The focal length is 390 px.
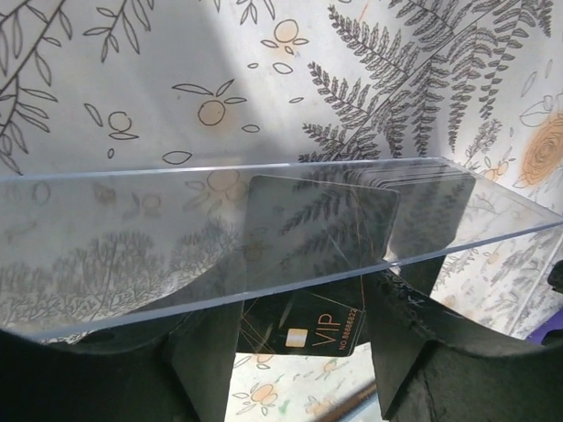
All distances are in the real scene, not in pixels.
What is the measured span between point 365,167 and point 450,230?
45 mm

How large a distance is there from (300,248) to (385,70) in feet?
0.253

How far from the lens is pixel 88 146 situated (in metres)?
0.113

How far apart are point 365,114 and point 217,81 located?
60 millimetres

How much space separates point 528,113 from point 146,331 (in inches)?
8.13

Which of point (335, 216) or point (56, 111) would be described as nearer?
point (56, 111)

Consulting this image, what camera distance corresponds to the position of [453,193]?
0.481 ft

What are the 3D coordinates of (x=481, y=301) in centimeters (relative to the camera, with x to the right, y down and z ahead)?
(14.8, 6.7, 28.0)

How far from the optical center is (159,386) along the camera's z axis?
0.208 ft

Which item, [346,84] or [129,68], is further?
[346,84]

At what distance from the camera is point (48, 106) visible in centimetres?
10.4

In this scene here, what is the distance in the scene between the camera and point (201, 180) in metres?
0.132

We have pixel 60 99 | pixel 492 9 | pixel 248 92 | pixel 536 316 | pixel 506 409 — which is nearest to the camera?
pixel 506 409

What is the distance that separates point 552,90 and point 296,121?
0.149 meters

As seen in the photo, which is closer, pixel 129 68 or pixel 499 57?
pixel 129 68

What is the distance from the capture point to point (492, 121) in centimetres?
18.4

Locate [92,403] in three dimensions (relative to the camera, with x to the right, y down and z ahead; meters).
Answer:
(-0.024, 0.024, 0.051)

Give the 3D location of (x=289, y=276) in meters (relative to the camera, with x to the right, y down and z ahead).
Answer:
(0.002, 0.017, 0.102)

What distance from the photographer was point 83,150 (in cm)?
11.3

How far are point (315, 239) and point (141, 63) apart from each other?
68mm

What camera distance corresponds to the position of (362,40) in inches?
5.24

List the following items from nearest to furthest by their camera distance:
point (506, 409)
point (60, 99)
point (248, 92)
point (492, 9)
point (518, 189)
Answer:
point (506, 409) < point (60, 99) < point (248, 92) < point (492, 9) < point (518, 189)

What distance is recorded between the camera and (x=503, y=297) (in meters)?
0.296
